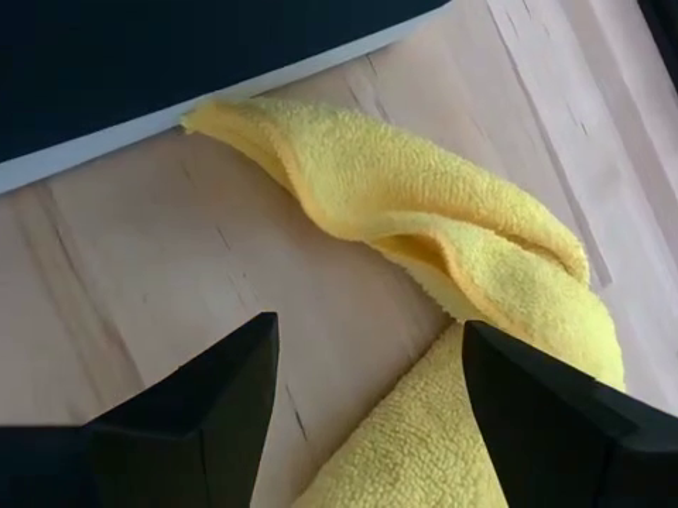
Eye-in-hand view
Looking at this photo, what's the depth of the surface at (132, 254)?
14.5 cm

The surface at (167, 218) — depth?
15.2 cm

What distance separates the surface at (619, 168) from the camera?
26.5 cm

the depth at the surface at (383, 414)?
16.6 cm

